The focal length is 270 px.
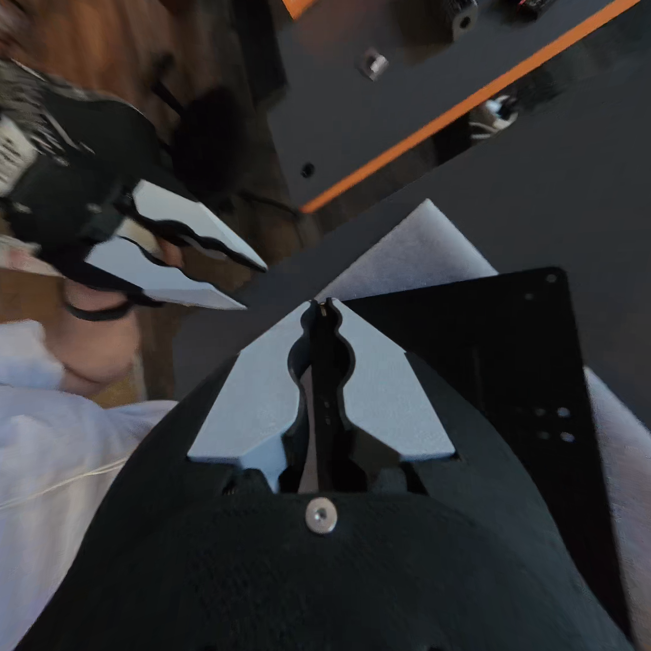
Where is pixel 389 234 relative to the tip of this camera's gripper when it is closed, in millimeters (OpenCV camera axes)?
(40, -42, 11)

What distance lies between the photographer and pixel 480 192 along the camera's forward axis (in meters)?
0.144

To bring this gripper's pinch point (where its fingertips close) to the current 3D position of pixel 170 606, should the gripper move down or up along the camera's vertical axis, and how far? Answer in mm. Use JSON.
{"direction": "down", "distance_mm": 55}

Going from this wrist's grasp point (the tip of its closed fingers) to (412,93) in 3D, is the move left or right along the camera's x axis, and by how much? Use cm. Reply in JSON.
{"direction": "right", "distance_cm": 17.0}

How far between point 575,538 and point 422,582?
116mm

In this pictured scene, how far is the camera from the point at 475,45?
1.570 ft

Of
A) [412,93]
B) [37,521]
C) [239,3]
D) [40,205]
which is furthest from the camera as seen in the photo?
[239,3]

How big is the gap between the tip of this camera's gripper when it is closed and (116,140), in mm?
1462

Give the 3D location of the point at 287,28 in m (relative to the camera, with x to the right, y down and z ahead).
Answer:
(-0.097, -0.745, 0.687)

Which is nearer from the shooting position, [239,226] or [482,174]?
[482,174]

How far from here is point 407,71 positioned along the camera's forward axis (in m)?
0.534

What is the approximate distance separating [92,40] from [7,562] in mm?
4918

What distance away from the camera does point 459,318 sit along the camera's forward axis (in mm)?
135

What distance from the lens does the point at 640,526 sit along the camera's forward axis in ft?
0.344

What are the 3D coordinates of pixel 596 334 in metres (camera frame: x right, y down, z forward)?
(0.117, 0.004, 0.118)

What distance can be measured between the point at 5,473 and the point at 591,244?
413mm

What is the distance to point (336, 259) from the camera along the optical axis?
18.3 cm

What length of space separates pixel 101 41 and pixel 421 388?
4757 mm

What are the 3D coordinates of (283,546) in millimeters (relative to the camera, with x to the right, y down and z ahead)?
(-7, 37, 46)

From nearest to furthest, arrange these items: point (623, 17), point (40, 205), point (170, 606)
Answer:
point (170, 606), point (40, 205), point (623, 17)

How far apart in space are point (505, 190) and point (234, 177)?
1.217 metres

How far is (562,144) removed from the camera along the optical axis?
12.8cm

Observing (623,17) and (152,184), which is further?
(623,17)

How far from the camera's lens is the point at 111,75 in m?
2.730

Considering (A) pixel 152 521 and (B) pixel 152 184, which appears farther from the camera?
(B) pixel 152 184

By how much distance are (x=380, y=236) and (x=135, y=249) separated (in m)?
0.160

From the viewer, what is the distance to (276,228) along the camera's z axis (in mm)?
1582
